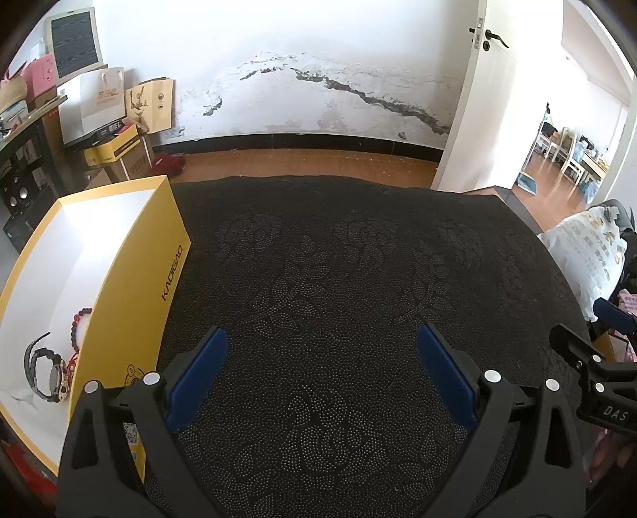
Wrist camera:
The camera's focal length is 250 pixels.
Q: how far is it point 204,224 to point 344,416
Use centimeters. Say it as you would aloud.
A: Thirty centimetres.
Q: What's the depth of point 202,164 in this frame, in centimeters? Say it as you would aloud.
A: One hundred thirty-three centimetres.
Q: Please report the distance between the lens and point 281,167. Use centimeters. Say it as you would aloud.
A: One hundred thirty-one centimetres.
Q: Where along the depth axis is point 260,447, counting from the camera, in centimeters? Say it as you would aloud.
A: Sixteen centimetres.
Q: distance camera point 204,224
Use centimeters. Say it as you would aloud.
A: Thirty-three centimetres.
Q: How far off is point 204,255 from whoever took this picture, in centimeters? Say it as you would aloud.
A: Twenty-nine centimetres.
